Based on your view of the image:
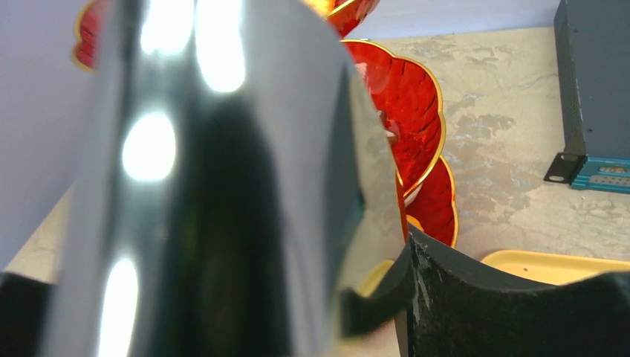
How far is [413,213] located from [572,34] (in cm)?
27.6

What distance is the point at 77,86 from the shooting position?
0.535 m

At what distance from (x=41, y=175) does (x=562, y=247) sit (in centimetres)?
67.7

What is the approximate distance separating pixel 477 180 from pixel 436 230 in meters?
0.085

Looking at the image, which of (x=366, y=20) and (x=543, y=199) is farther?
(x=366, y=20)

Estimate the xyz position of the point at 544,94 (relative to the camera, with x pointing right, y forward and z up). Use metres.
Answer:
(0.260, 0.371, 0.103)

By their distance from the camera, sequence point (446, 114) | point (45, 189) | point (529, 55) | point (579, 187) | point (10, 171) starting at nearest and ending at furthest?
point (579, 187), point (446, 114), point (529, 55), point (10, 171), point (45, 189)

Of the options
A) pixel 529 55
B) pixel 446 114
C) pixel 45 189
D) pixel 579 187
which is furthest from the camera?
pixel 45 189

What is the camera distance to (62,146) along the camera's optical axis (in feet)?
1.694

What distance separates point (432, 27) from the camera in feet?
1.655

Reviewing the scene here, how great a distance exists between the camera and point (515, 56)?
419 mm

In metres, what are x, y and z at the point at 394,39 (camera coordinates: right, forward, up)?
(0.116, 0.504, 0.226)

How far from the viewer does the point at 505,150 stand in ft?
1.116

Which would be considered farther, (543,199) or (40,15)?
(40,15)

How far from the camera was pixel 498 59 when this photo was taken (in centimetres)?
42.5

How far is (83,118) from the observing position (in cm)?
54.5

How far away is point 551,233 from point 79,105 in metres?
0.687

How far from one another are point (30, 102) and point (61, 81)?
5.9 centimetres

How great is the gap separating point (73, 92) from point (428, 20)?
0.588 metres

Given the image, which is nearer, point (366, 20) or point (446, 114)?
point (446, 114)

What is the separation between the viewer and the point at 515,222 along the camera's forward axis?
0.965 feet

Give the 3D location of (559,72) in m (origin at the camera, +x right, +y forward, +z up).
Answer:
(0.283, 0.378, 0.132)

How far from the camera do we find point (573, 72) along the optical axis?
32.9 centimetres
